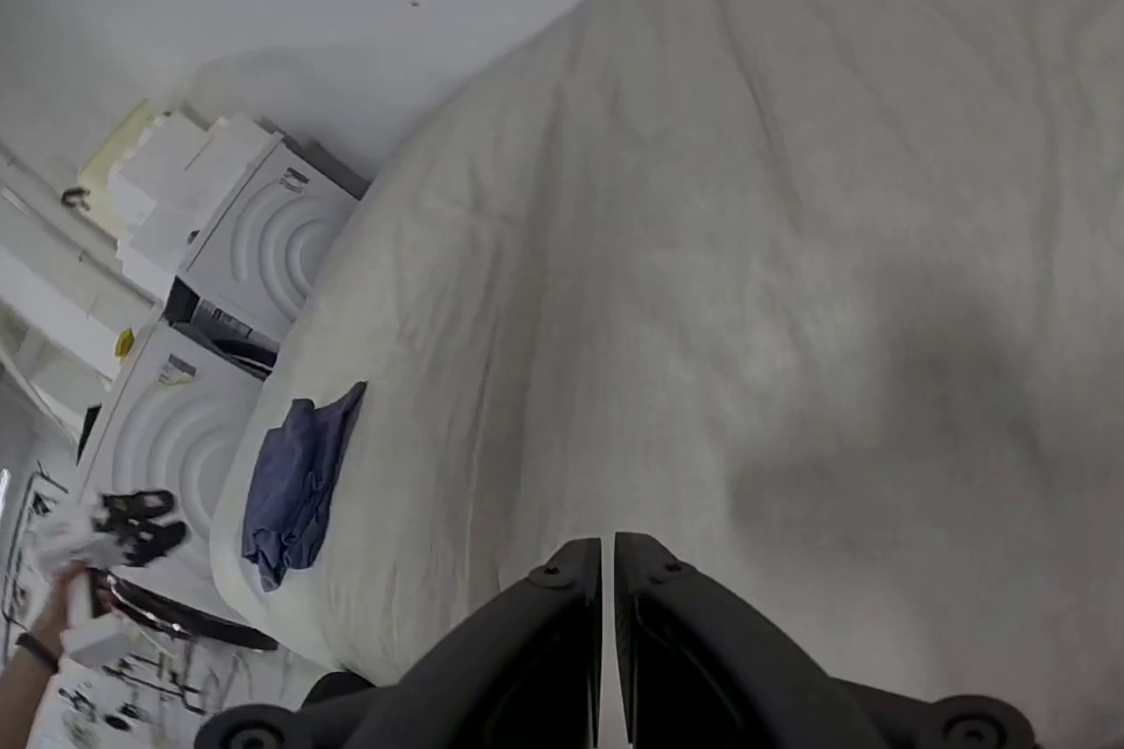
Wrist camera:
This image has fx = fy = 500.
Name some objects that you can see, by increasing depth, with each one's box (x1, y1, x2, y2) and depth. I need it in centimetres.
blue folded cloth: [242, 382, 367, 592]; 40.1 cm
white washing machine: [178, 137, 357, 348]; 106.3 cm

